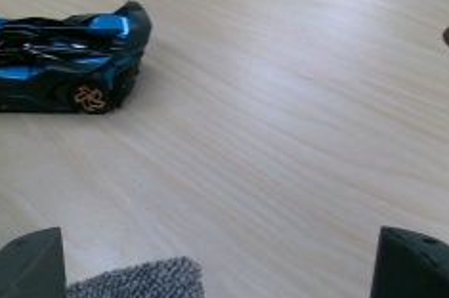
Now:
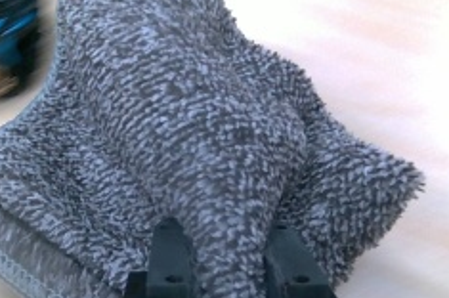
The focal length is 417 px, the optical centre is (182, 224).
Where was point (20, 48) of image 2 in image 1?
[118, 78]
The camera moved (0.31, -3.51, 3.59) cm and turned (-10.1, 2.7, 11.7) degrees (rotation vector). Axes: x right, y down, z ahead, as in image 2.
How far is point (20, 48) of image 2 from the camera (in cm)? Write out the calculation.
Match in image 1: (118, 78)
Lens distortion: small
Without the rotation = (118, 78) rotated by (10.1, -2.7, -11.7) degrees = (53, 8)
Parallax in y = 8 − 48 = -40 px
Pixels from centre = 8 − 224 = -216 px
Depth = (focal length × move down − pixels from centre × move ahead) ÷ parallax = (417 × (-3.51) − (-216) × 3.59) ÷ (-40) = (-1463.67 − (-775.44)) ÷ (-40) = -688.23 ÷ (-40) = 17.2 cm
